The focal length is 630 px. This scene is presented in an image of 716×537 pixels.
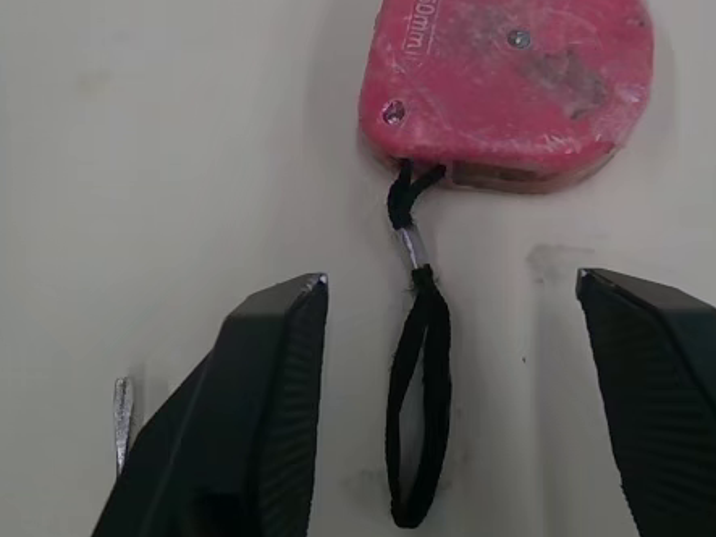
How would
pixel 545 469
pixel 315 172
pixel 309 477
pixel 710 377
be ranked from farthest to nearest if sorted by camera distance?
pixel 315 172
pixel 545 469
pixel 309 477
pixel 710 377

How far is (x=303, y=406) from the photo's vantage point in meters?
0.084

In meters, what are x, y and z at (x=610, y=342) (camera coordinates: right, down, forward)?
(0.038, 0.011, 0.094)

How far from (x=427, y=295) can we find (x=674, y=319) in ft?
0.186

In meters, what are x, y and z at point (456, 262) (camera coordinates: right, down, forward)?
(0.021, -0.001, 0.134)

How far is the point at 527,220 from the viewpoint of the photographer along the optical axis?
136mm

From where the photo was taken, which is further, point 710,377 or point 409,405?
point 409,405

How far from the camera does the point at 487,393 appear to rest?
125mm

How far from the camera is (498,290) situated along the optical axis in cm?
13.2

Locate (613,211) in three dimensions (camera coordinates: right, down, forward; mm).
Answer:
(56, -13, 135)

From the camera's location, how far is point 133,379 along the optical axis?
0.429ft

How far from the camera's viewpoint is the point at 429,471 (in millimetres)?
115

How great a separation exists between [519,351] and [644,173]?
0.050m

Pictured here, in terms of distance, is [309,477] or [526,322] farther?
[526,322]

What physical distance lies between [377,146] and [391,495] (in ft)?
0.219

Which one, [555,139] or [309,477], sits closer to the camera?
[309,477]

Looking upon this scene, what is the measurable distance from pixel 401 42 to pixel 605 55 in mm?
43

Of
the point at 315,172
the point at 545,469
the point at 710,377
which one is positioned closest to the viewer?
the point at 710,377

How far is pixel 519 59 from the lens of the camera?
5.04 inches

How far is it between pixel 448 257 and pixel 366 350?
0.086ft

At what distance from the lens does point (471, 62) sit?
0.128m

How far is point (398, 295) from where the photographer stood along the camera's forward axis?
133 mm

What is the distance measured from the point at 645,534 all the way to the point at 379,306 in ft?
0.220
